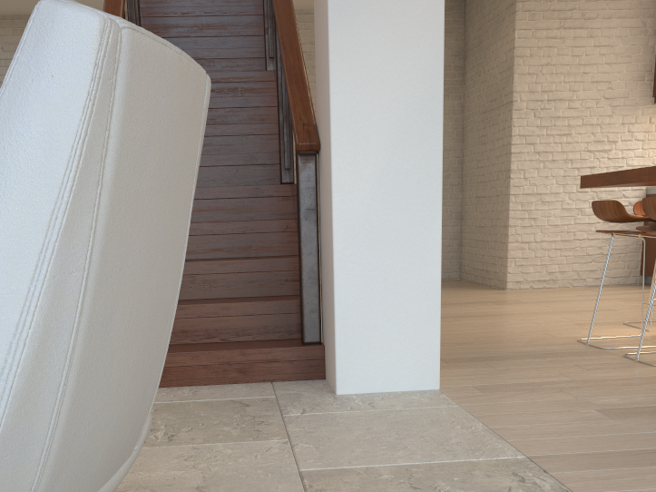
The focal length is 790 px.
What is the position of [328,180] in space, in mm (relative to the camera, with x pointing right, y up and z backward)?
(1, 255, -3357)

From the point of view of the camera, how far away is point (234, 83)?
5.55 meters

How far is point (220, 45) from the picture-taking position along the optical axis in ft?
19.8

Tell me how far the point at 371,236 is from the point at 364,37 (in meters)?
0.74

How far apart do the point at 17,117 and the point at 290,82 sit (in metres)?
3.04

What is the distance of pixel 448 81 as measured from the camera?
30.5 ft

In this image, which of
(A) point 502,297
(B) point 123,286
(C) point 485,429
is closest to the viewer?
(B) point 123,286

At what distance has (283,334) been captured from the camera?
3.87 metres

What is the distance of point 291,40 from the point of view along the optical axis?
4284 millimetres

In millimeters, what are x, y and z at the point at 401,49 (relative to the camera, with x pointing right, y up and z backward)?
(277, 728, -3304)

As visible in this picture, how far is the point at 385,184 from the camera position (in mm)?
3310

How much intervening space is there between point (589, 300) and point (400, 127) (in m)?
3.95

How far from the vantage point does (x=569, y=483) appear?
2.10 metres

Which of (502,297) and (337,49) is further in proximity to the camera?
(502,297)

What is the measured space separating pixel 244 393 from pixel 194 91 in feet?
7.38

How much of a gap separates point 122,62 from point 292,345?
2705 millimetres

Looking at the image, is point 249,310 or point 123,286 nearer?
point 123,286

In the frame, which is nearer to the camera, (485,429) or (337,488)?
(337,488)

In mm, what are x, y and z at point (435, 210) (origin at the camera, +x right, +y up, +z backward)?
(434, 134, -3340)

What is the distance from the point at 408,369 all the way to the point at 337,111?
1071 millimetres

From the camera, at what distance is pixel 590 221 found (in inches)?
312

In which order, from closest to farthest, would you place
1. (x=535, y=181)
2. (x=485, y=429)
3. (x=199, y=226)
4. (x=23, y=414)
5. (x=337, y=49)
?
(x=23, y=414)
(x=485, y=429)
(x=337, y=49)
(x=199, y=226)
(x=535, y=181)

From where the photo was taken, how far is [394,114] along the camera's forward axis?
130 inches
